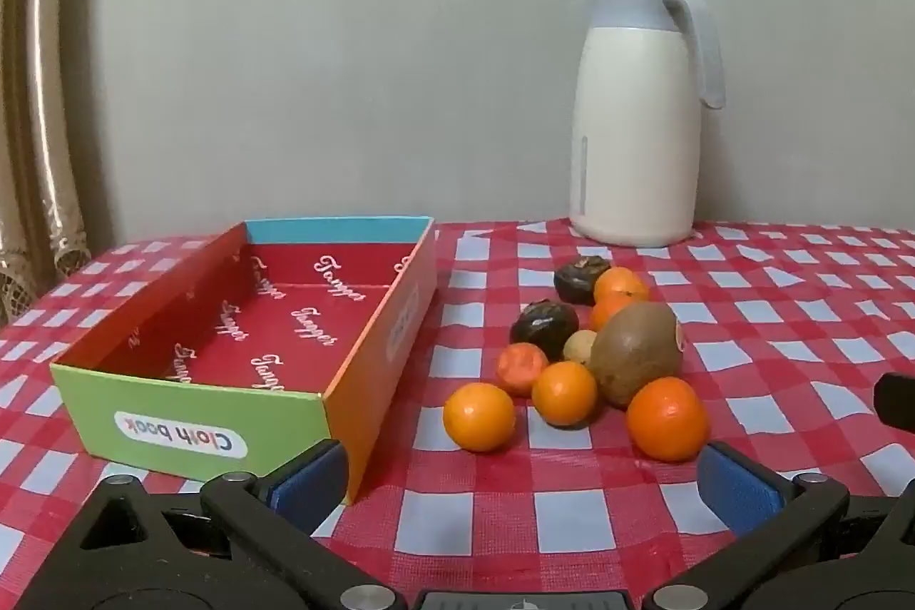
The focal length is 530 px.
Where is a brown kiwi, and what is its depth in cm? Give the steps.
Pixel: (634, 352)
Endpoints: (594, 376), (678, 324)
Apparent size = √((678 - 594)² + (376 - 324)²) = 99 px
True size ≈ 5.0 cm
Distance = focal length × true size / apparent size = 530 × 5.0 / 99 = 26.8 cm
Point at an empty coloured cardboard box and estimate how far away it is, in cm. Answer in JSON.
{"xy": [254, 316], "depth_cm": 35.9}
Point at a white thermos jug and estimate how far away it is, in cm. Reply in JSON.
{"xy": [636, 123], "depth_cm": 45.1}
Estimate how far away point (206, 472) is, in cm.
20.3
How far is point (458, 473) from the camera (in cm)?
23.0
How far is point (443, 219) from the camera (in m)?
0.622
